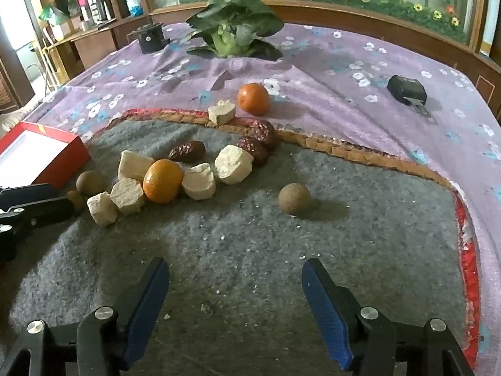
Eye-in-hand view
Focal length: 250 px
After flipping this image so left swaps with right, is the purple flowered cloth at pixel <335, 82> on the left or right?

left

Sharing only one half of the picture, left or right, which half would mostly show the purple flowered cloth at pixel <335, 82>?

right

